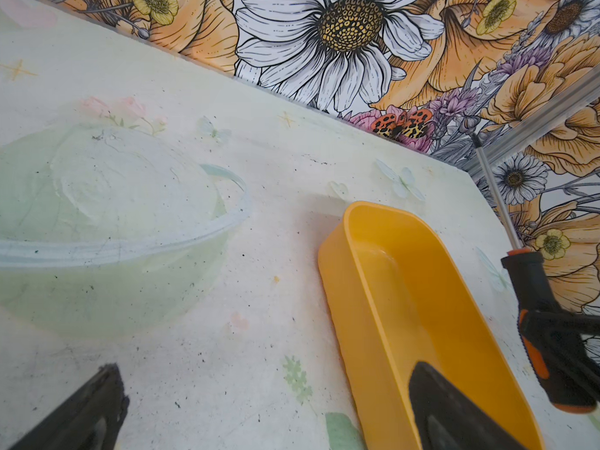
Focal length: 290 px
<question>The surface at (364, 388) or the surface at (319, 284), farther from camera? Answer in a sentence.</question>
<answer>Comparing how far the surface at (364, 388) and the surface at (319, 284) are from the camera, the farther is the surface at (319, 284).</answer>
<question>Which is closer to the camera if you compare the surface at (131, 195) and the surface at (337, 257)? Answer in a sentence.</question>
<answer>Of the surface at (131, 195) and the surface at (337, 257), the one in front from the camera's view is the surface at (131, 195).</answer>
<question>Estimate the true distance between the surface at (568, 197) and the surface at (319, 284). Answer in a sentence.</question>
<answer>From the surface at (568, 197) to the surface at (319, 284) it is 68.3 cm.</answer>
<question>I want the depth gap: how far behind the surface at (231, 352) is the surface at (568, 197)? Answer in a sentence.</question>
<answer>The distance from the camera to the surface at (568, 197) exceeds that to the surface at (231, 352) by 46.9 cm.</answer>
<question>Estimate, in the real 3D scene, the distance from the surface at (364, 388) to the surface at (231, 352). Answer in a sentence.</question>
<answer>The straight-line distance between the surface at (364, 388) and the surface at (231, 352) is 11.3 cm.</answer>
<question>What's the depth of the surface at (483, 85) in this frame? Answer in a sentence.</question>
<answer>Relative to the camera, the surface at (483, 85) sits at a depth of 63.1 cm.</answer>
